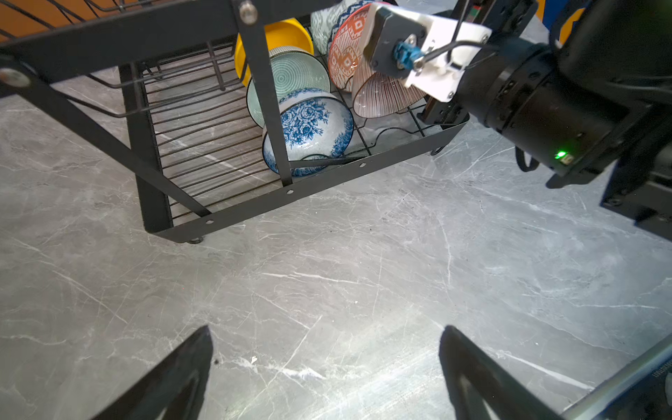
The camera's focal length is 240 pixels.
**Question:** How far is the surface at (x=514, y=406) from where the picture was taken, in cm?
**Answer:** 6.1 cm

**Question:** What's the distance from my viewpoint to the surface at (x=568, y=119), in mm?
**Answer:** 153 mm

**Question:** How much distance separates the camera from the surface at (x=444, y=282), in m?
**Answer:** 0.314 m

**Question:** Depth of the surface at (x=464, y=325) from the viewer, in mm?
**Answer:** 300 mm

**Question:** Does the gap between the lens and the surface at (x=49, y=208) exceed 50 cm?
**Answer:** no

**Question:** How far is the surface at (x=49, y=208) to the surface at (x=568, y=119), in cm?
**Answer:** 56.0 cm

